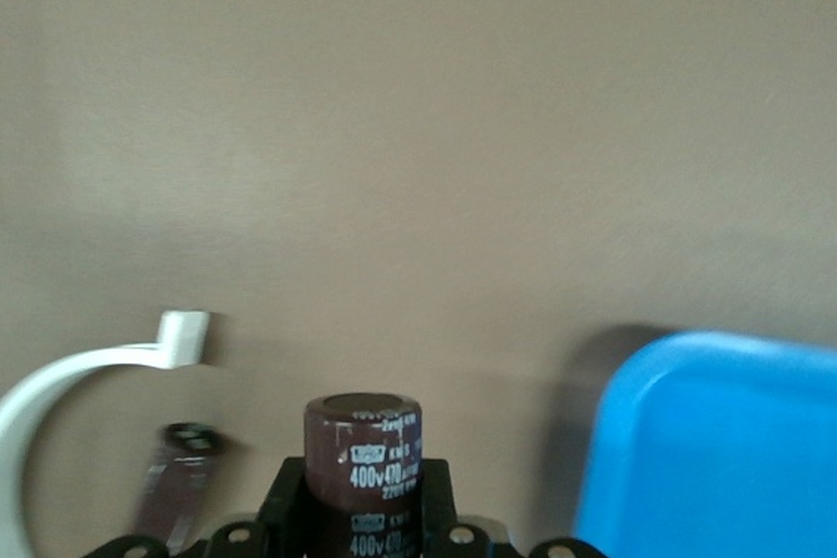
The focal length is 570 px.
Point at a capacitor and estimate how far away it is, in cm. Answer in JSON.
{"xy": [361, 479], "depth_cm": 13.3}
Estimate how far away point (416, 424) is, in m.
0.139
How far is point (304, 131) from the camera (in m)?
0.256
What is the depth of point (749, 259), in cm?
24.3
